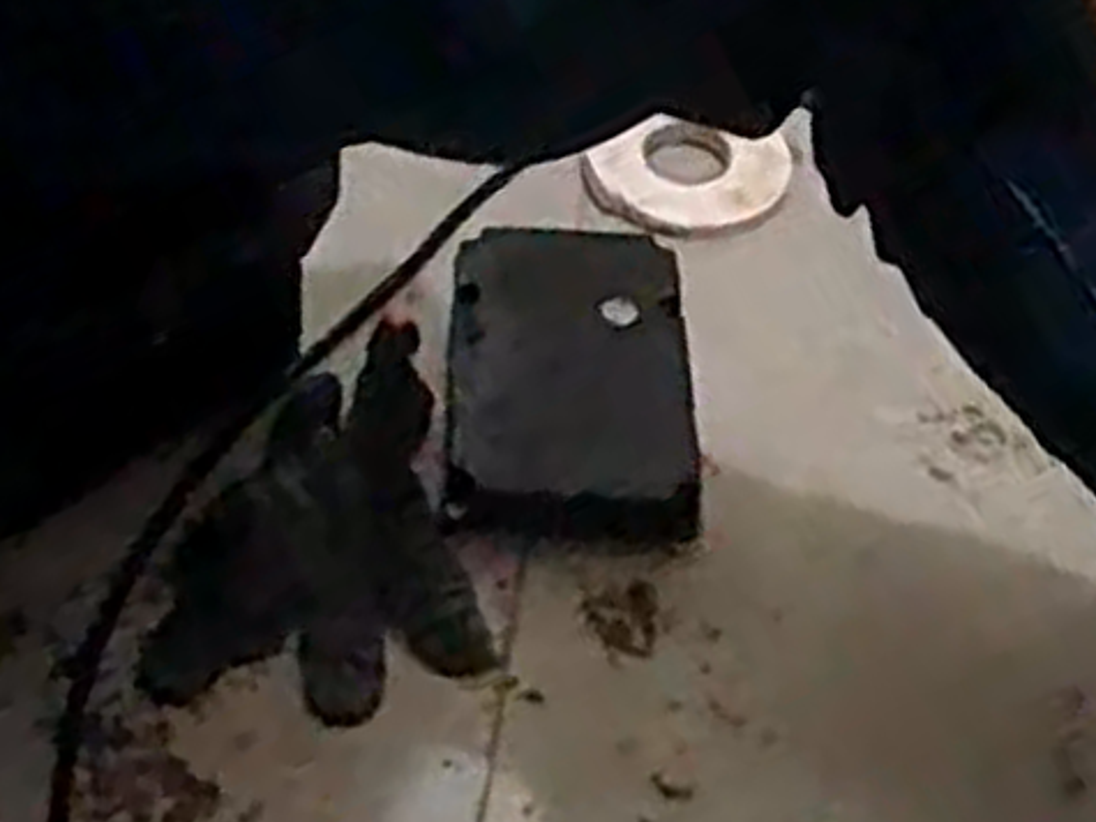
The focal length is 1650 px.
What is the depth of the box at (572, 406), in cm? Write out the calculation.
Edges: (572, 230), (572, 541)
Real size ≈ 12.7 cm
Size in pixels = 541 - 230 = 311 px
Distance from the camera = focal length * real size / size in pixels = 1650 * 12.7 / 311 = 67.4 cm
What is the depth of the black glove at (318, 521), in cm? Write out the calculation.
Edges: (372, 333), (372, 719)
Real size ≈ 14.3 cm
Size in pixels = 719 - 333 = 386 px
Distance from the camera = focal length * real size / size in pixels = 1650 * 14.3 / 386 = 61.1 cm
